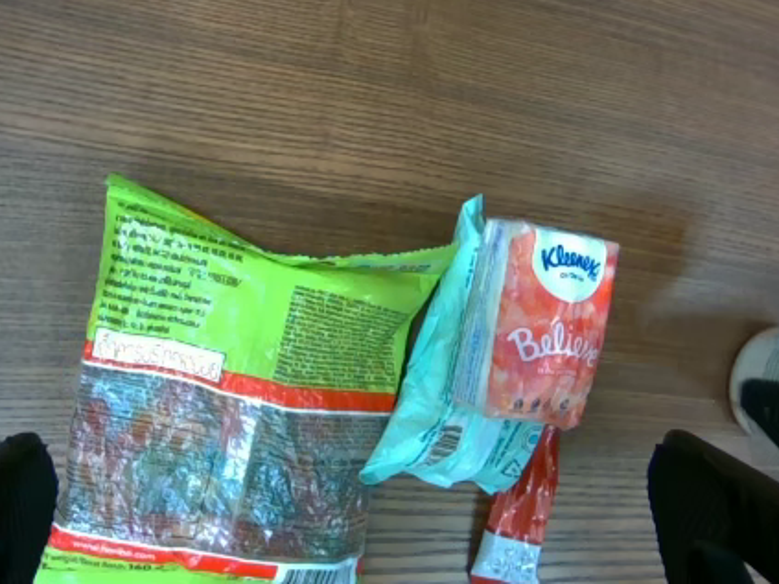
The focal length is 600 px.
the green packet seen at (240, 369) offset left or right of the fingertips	left 4 centimeters
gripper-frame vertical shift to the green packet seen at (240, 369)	down 7 centimeters
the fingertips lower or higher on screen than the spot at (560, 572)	higher
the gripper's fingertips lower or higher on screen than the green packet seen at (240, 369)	lower
